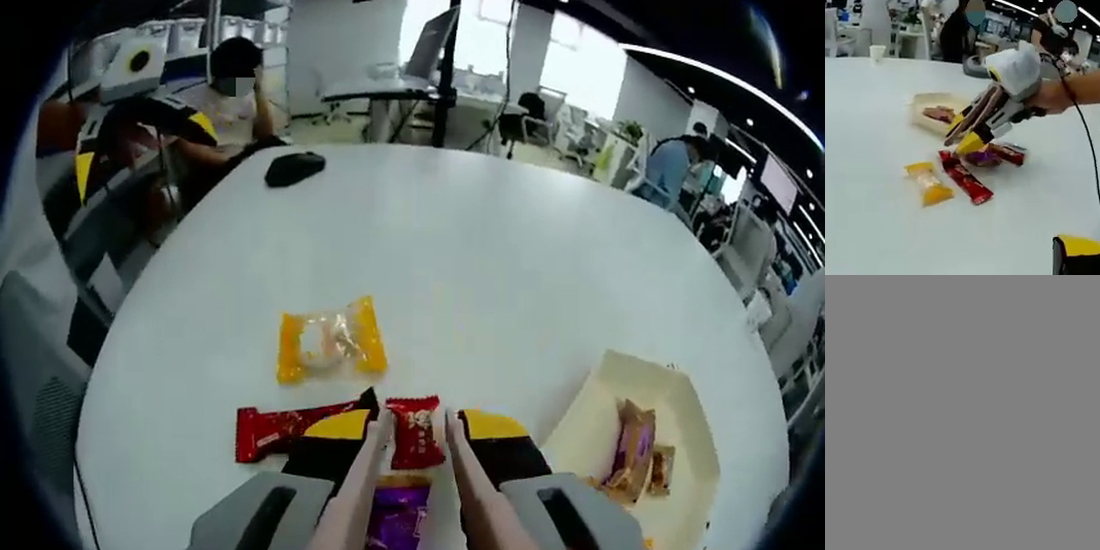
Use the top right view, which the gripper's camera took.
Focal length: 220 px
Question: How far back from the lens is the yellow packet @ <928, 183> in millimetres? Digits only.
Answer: 308

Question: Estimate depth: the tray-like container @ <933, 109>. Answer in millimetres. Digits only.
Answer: 538

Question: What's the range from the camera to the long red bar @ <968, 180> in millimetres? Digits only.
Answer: 342

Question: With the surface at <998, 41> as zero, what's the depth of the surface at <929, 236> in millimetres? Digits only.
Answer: -4595

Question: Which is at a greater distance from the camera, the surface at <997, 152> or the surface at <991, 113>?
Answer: surface at <997, 152>

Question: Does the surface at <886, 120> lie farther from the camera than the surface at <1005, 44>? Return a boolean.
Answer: False

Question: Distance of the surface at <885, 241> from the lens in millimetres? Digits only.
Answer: 226

